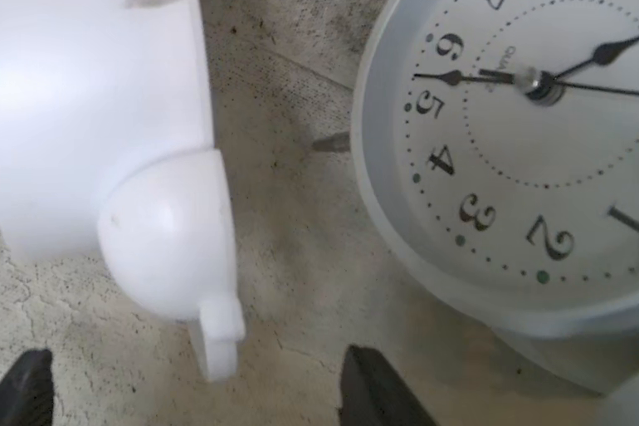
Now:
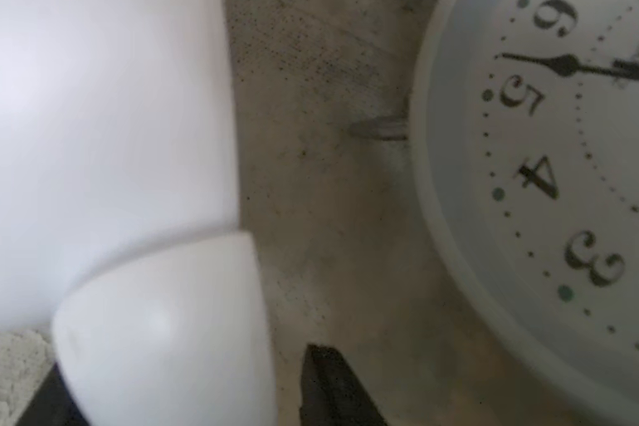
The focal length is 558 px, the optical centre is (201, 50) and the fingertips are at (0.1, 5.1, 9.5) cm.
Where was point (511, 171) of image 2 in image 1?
[424, 160]
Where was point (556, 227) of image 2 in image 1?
[453, 195]
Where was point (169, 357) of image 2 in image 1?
[171, 222]
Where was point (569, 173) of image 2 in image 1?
[460, 155]
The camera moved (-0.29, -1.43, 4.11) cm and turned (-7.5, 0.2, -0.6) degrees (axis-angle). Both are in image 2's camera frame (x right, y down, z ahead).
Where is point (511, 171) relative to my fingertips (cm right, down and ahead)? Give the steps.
In image 1: (424, 160)
Lens distortion: small
Corrected for the turn = (424, 160) rotated by (7.5, -0.2, 0.6) degrees = (417, 88)
Disparity in x = 417 − 511 = -94 px
Pixels from centre = 417 − 201 = 216 px
Depth = (focal length × move right − pixels from centre × move ahead) / disparity = (558 × (-0.29) − 216 × 4.11) / (-94) = (-161.82 − 887.76) / (-94) = -1049.58 / (-94) = 11.2 cm
Right of the camera = (x − centre x) × depth / focal length = (511 − 201) × 11.2 / 558 = 6.2 cm
Down from the camera = (y − centre y) × depth / focal length = (171 − 50) × 11.2 / 558 = 2.4 cm
From the fingertips = (right, down, depth) − fingertips = (6.2, 2.4, 11.2) − (0.1, 5.1, 9.5) = (6.1, -2.7, 1.7) cm
Between the fingers? no
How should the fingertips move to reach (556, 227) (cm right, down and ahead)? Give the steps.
In image 1: (453, 195)
Lens distortion: small
Corrected for the turn = (453, 195) rotated by (7.5, -0.2, 0.6) degrees = (443, 122)
Disparity in x = 443 − 556 = -113 px
Pixels from centre = 443 − 201 = 242 px
Depth = (focal length × move right − pixels from centre × move ahead) / disparity = (558 × (-0.29) − 242 × 4.11) / (-113) = (-161.82 − 994.62) / (-113) = -1156.44 / (-113) = 10.2 cm
Right of the camera ≈ 6.5 cm
Down from the camera ≈ 3.1 cm
From the fingertips = (right, down, depth) − fingertips = (6.5, 3.1, 10.2) − (0.1, 5.1, 9.5) = (6.4, -2.0, 0.7) cm
Between the fingers? no
